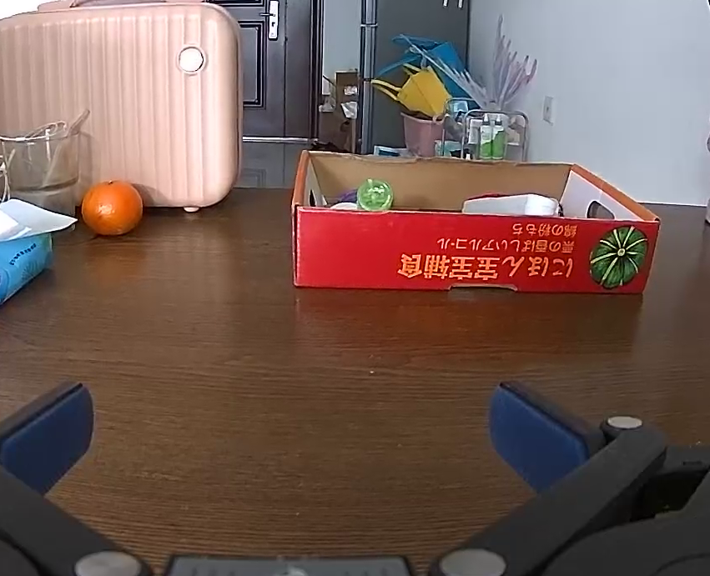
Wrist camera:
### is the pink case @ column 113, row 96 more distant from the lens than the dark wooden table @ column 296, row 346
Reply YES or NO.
YES

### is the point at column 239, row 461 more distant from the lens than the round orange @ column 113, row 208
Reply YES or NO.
NO

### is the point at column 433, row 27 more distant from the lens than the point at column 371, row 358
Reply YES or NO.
YES

